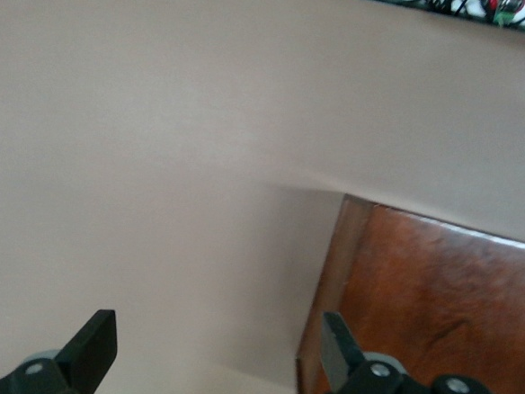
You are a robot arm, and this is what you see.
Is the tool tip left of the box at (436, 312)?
yes
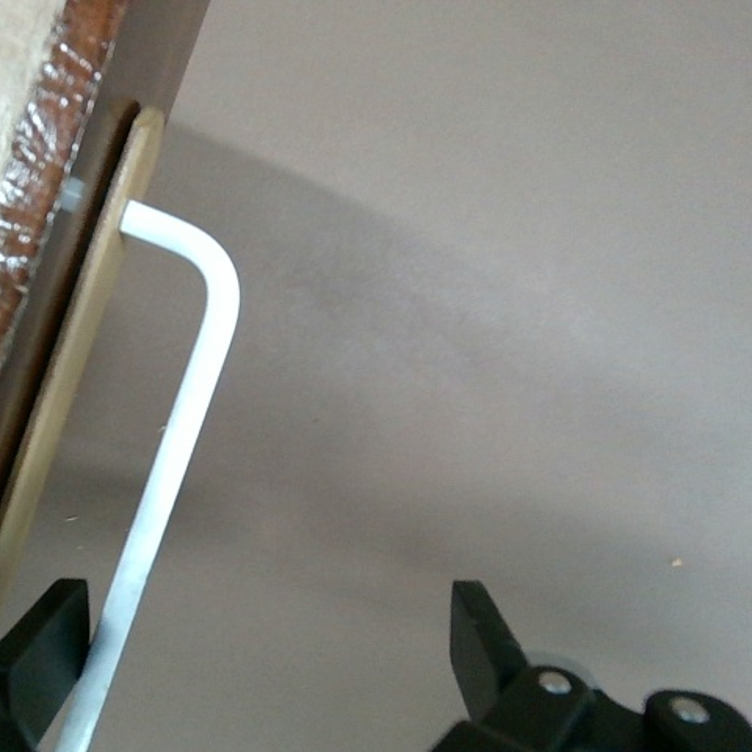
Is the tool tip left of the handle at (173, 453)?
no
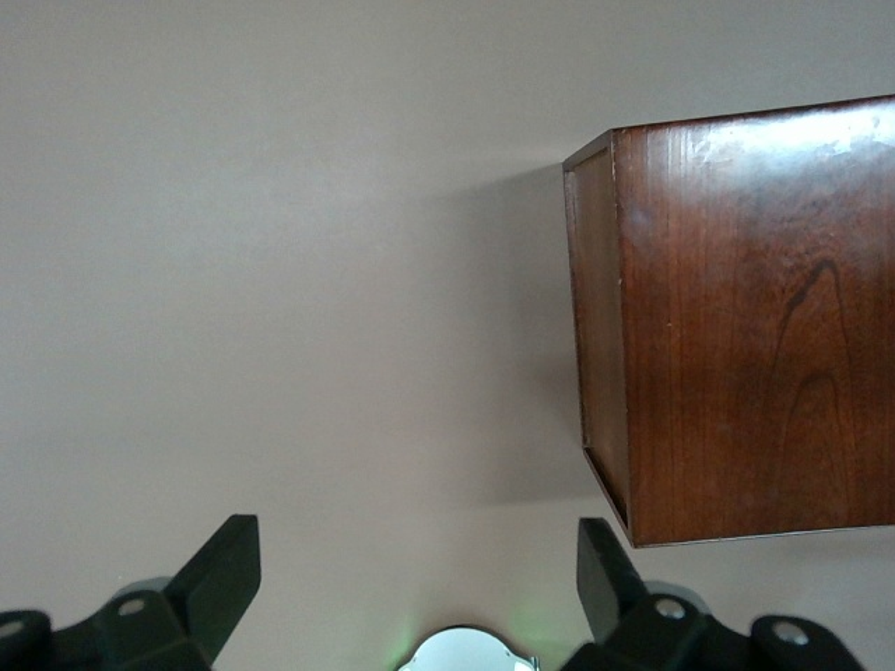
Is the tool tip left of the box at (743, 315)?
yes
